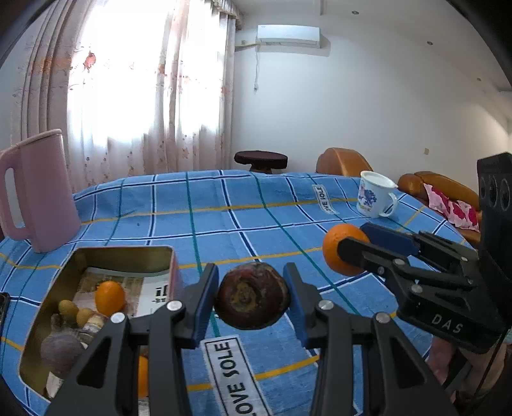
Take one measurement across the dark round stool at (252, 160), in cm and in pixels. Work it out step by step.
Actual size ≈ 58.5 cm
Edges: (234, 158), (287, 164)
Apparent size = √((287 - 234)² + (164 - 158)²) = 53 px
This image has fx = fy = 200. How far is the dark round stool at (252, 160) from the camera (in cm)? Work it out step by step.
Distance = focal length · actual size / apparent size = 200 · 58.5 / 53 = 220.8 cm
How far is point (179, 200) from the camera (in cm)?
38.3
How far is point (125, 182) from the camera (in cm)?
37.4
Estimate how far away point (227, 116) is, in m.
2.162
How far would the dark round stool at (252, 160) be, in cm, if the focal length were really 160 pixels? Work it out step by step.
Distance = focal length · actual size / apparent size = 160 · 58.5 / 53 = 176.6 cm
